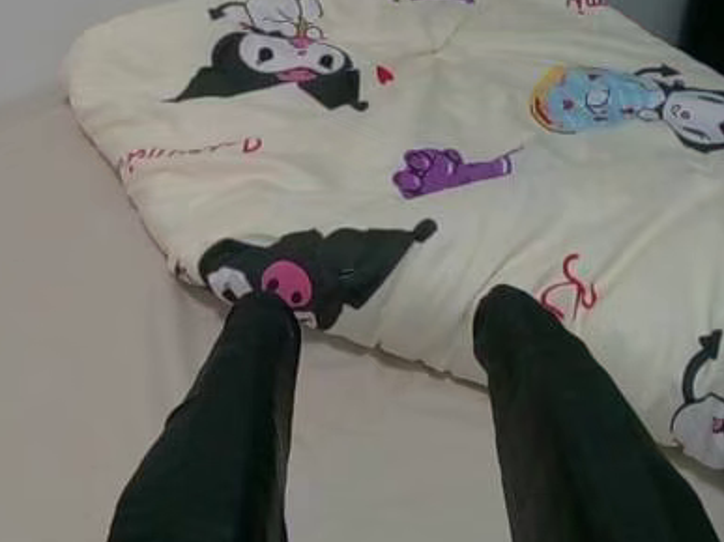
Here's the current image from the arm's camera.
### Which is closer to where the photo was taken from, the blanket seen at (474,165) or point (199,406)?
point (199,406)

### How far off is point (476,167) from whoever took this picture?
~27 in

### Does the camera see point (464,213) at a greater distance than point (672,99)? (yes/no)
no

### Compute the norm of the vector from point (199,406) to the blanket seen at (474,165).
~25 in

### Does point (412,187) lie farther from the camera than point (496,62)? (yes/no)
no

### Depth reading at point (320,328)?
~24 in

